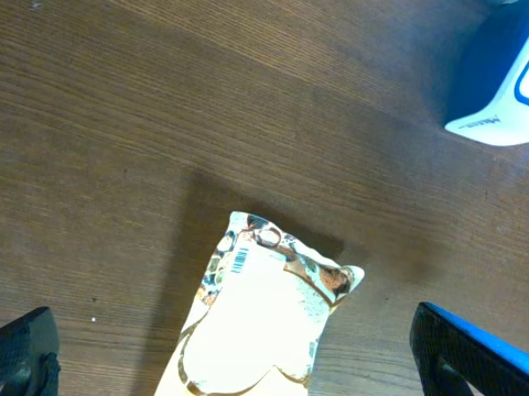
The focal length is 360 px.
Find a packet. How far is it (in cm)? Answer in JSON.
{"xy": [273, 287], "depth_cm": 30.5}
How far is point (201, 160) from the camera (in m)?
0.301
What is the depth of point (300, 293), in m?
0.304
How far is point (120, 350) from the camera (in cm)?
29.8
